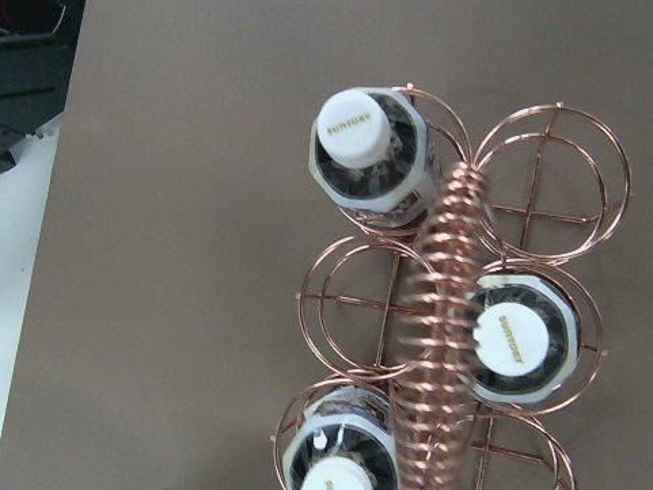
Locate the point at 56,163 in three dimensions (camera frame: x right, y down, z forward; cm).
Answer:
(-23.4, -7.0, 55.0)

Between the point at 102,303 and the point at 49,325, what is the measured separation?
0.053 m

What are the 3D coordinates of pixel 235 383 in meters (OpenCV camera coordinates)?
(-0.072, 0.110, 0.498)

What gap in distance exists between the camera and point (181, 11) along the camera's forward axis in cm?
53.9

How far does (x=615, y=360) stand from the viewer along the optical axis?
1.445ft

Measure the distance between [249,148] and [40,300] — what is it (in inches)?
8.86

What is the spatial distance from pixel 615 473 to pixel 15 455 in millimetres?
480

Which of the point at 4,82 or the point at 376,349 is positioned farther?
the point at 4,82

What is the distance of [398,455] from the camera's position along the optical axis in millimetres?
296

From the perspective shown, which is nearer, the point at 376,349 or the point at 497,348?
the point at 497,348

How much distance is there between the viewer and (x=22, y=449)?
0.531 m

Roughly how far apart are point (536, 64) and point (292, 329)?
0.885 feet

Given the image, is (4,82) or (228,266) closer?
(228,266)

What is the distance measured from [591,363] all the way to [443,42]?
26.1cm

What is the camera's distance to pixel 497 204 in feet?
1.540

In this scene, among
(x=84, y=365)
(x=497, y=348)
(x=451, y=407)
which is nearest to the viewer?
(x=497, y=348)

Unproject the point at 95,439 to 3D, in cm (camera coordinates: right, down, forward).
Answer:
(-19.3, 16.2, 51.8)

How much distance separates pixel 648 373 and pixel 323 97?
1.029ft

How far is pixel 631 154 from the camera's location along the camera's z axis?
45.3cm

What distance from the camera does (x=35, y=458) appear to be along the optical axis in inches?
20.79

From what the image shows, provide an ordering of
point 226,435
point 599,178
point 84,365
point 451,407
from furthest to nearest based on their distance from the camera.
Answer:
point 84,365 → point 226,435 → point 599,178 → point 451,407

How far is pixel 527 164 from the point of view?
46.8 centimetres

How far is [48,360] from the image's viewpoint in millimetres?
535
